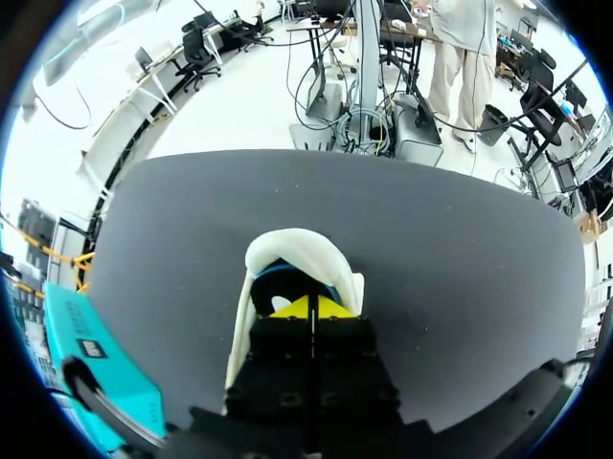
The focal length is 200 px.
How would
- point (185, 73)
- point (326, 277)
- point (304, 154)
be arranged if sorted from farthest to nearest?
point (185, 73) → point (304, 154) → point (326, 277)

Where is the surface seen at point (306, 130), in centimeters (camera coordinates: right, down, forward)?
(-2.4, -45.5, 89.8)

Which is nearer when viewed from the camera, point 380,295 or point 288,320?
point 288,320

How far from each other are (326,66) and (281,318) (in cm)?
235.8

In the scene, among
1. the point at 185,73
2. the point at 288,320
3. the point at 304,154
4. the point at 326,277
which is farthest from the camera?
the point at 185,73

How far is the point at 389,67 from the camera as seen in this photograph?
1653 millimetres

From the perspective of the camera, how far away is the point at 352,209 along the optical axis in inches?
8.80

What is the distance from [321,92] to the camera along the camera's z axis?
77.8 centimetres

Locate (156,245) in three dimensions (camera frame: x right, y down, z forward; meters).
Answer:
(-0.246, 0.032, 0.251)

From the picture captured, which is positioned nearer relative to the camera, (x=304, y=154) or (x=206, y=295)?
(x=206, y=295)

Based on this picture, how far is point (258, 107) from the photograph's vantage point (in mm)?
1560

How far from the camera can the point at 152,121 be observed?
6.606 feet

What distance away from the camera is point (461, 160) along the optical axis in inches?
41.29

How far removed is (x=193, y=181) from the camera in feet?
0.938

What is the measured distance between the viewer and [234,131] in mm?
1474

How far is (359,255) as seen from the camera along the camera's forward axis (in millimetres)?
203

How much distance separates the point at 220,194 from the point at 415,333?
11.62 inches

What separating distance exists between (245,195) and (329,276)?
18.9 centimetres

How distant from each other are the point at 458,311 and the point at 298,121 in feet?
3.221

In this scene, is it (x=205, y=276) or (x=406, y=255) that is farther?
(x=205, y=276)

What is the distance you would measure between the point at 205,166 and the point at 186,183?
44 millimetres

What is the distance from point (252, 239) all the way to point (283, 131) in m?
1.329

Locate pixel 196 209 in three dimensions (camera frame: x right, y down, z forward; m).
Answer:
(-0.167, -0.022, 0.261)
